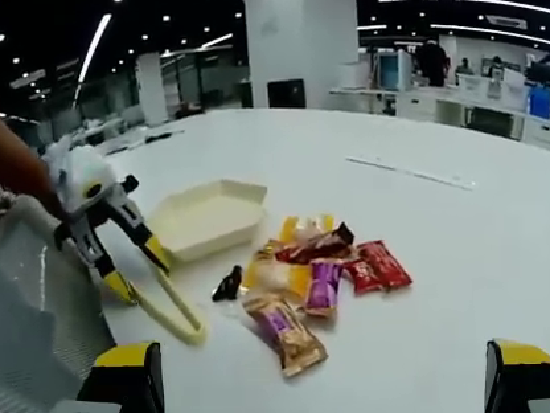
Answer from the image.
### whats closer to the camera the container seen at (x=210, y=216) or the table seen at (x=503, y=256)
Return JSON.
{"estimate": "table"}

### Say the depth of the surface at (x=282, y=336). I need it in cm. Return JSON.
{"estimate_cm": 21.5}

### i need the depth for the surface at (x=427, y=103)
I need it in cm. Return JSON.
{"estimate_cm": 202.8}

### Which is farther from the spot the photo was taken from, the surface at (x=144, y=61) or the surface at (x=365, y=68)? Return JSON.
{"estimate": "surface at (x=144, y=61)"}

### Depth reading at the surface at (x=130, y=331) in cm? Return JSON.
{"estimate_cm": 26.1}

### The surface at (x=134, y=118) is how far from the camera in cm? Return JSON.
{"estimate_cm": 543.0}

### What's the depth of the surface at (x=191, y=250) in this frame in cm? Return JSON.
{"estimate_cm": 33.9}

